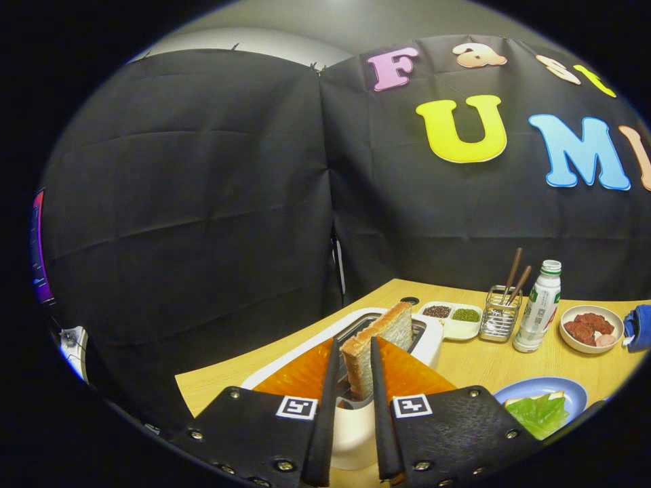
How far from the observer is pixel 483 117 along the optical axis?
19.30 inches

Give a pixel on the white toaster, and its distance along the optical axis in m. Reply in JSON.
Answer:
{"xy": [432, 342], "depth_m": 0.164}

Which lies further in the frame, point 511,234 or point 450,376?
point 511,234

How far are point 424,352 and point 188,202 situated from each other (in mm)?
755

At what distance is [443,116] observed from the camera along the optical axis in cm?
60.1

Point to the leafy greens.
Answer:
(542, 412)

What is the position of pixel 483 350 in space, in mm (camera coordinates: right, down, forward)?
(299, 238, 299)

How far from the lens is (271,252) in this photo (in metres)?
0.836

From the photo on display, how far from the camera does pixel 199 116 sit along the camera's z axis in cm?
57.7

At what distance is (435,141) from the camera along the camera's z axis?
2.121 ft

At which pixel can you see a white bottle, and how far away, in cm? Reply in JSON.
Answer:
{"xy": [539, 308], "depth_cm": 22.3}

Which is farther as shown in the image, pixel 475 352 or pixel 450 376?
pixel 475 352

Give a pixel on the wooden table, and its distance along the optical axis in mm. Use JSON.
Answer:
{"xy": [483, 366], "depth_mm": 258}

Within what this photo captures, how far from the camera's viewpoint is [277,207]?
846 millimetres

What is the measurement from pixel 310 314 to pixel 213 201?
0.673 metres

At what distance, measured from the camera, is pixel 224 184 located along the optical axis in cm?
69.8

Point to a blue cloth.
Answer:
[645, 324]

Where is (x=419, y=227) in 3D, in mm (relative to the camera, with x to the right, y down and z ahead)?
(332, -71, 740)

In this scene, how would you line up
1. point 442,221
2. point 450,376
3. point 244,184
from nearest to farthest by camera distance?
point 450,376, point 442,221, point 244,184

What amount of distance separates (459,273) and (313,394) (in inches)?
28.90

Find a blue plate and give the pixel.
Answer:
(527, 388)

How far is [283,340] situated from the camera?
477 mm

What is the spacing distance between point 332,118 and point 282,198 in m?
0.551
